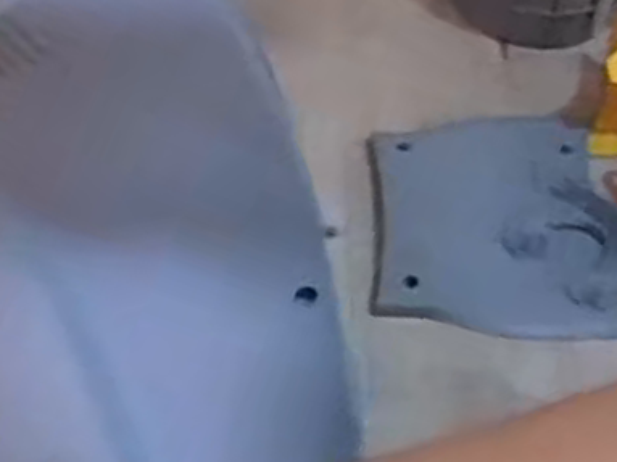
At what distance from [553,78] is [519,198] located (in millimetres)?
233

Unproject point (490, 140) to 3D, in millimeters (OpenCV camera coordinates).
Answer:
(204, -101, 1315)

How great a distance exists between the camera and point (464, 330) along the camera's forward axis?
1.164 meters

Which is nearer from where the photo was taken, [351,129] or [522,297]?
[522,297]

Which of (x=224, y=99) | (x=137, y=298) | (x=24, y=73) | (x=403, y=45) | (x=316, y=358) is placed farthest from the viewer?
(x=403, y=45)

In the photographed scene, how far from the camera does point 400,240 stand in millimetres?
1231

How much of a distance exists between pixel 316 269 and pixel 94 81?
0.172 m

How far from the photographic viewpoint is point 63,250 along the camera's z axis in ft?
1.716

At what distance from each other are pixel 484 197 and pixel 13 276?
2.628ft

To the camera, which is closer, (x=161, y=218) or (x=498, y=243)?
(x=161, y=218)

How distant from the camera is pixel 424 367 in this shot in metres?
1.155

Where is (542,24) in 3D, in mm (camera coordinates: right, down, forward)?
(284, -252, 1422)

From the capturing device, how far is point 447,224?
4.083 ft

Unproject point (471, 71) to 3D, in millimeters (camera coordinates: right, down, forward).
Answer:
(200, -196, 1440)

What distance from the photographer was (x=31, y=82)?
0.437 m

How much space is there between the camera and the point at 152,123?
19.12 inches

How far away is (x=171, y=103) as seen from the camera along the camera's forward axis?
480mm

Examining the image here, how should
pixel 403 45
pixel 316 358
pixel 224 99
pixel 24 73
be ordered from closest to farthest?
1. pixel 24 73
2. pixel 224 99
3. pixel 316 358
4. pixel 403 45

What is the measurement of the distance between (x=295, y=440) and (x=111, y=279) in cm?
16.3

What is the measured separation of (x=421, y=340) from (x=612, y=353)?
7.54 inches

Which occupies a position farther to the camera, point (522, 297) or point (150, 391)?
point (522, 297)

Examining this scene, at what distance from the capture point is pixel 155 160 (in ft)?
1.647

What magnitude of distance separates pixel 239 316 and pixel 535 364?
25.14 inches
